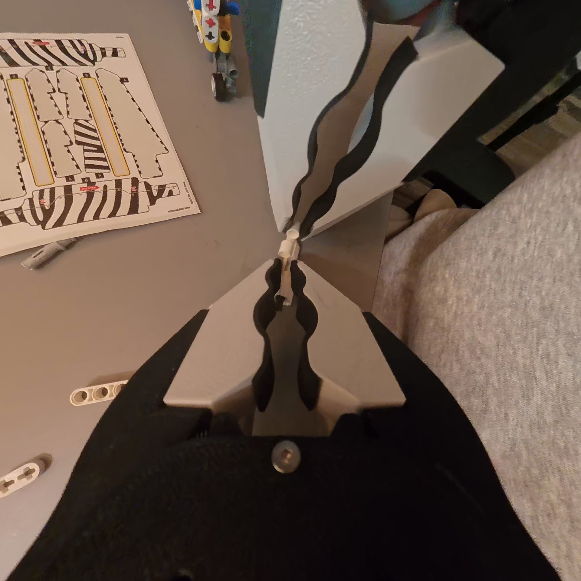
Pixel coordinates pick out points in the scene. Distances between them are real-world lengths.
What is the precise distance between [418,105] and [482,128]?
23mm

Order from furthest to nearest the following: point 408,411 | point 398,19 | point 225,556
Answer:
1. point 398,19
2. point 408,411
3. point 225,556

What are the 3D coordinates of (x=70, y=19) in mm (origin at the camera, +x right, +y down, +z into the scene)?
(-146, -179, 161)

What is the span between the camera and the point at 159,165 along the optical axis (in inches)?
5.98

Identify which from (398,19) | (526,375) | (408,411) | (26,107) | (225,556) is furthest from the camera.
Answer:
(26,107)

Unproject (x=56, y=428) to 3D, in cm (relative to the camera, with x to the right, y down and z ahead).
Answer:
(-10.6, 6.2, 11.0)

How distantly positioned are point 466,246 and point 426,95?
4.20 inches

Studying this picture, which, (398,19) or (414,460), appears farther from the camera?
(398,19)

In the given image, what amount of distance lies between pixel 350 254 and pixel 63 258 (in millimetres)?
168

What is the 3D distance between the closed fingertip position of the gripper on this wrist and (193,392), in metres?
0.099

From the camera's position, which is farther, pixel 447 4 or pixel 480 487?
pixel 447 4

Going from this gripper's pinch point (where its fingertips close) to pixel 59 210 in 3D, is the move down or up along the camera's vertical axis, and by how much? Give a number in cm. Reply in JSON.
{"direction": "up", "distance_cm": 2.7}

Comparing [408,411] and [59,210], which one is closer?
[408,411]

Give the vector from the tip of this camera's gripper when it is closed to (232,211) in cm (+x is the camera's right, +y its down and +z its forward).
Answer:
(-3.8, -3.7, 0.6)

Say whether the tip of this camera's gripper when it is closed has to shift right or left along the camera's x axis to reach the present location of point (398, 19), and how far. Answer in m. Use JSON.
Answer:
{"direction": "right", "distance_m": 0.040}

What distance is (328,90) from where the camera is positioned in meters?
0.078

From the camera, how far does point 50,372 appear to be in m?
0.114

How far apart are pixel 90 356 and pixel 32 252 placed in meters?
0.061

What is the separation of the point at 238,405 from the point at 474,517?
0.173 ft

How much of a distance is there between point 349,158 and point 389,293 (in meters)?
0.134

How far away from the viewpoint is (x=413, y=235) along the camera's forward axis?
0.229m

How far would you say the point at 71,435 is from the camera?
11.1 centimetres

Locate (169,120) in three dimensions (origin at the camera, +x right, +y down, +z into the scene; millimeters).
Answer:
(-81, -113, 163)

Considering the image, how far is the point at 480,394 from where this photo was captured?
0.121 meters

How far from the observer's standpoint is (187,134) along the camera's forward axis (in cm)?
16.4

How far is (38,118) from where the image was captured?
5.46 inches

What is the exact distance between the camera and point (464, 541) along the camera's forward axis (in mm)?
40
